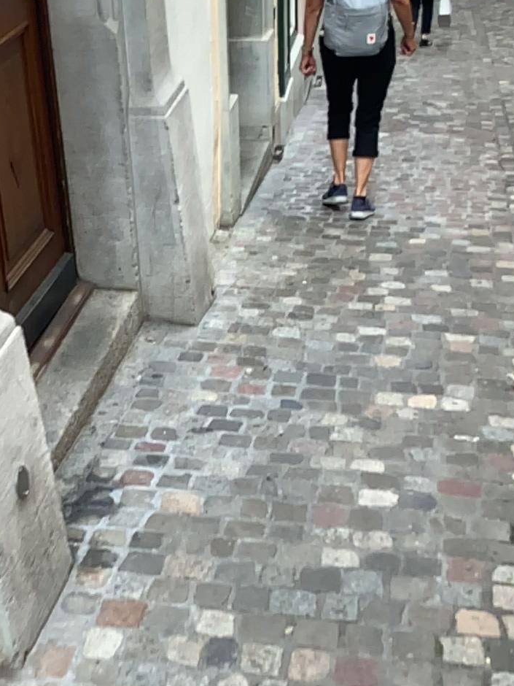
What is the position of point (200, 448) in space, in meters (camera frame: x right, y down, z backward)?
(-0.16, 0.31, -3.33)

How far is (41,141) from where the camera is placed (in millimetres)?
3748

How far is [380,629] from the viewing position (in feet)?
8.35

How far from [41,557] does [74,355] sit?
128cm

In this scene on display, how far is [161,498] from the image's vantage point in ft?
10.1

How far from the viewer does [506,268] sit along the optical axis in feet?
16.3

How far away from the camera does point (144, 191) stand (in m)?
4.04

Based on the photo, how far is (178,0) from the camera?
4.46 m

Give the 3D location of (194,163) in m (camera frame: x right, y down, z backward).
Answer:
(-0.25, -0.70, -4.53)

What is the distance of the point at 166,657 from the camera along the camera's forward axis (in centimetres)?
244

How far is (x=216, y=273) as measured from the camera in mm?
4764

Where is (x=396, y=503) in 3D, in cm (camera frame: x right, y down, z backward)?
(36, 42, -307)

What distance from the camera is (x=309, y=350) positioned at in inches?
159
